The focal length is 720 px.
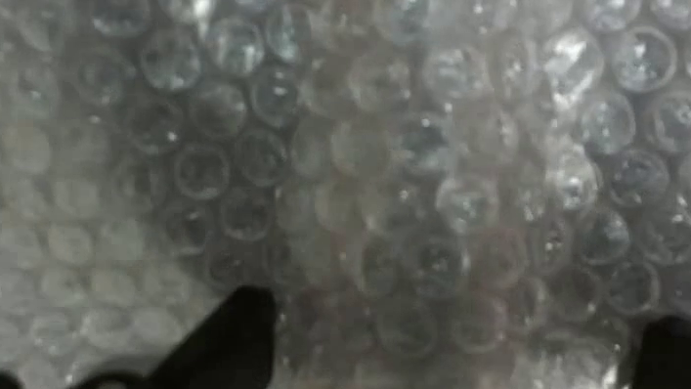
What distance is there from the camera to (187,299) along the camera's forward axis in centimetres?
14.8

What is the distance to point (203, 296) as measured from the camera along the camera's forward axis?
0.152 meters

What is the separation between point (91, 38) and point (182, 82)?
0.063 feet

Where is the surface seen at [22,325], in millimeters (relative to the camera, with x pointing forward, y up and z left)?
(156, -29, 72)

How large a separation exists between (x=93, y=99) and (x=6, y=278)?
48 millimetres

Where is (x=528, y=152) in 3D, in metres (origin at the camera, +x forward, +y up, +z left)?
(0.133, 0.008, -0.033)

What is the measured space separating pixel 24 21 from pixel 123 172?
1.33 inches

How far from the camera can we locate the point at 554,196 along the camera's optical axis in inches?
5.34

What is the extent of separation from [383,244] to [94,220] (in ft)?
0.194

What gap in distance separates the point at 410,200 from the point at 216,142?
0.127 ft

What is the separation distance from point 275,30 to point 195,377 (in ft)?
0.207

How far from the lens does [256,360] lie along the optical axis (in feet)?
0.385

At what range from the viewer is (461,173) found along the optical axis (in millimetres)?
135

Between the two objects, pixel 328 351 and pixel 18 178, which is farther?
pixel 18 178

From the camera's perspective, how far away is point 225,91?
13.4 centimetres

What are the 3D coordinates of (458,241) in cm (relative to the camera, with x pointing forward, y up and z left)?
(13.6, -0.9, -2.1)

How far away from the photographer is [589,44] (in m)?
0.127

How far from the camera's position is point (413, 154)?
13.2 centimetres

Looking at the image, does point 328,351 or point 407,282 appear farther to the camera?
point 407,282

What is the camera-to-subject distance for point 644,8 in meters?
0.128
